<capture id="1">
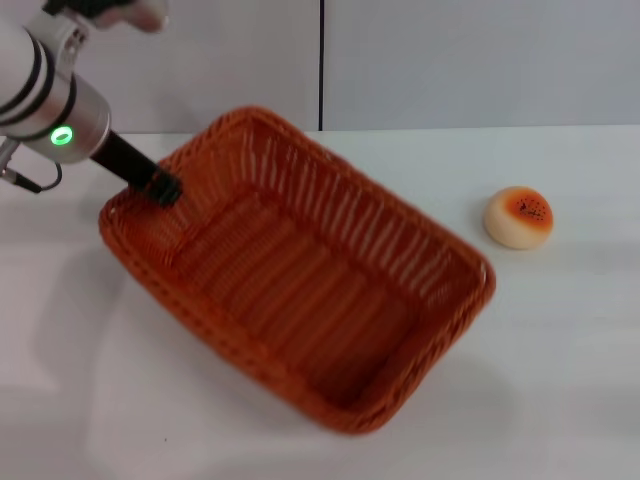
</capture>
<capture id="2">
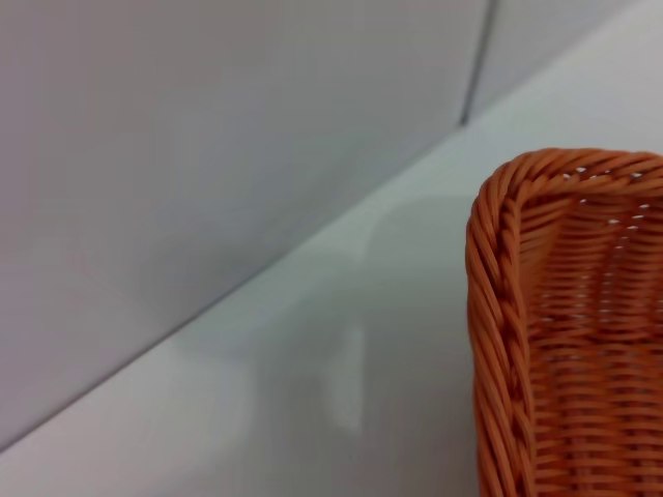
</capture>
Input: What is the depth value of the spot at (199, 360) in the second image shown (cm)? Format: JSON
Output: {"answer_cm": 30.1}
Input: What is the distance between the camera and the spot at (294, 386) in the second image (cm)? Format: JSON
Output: {"answer_cm": 29.3}
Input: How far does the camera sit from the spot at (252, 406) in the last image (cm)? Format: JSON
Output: {"answer_cm": 29.0}
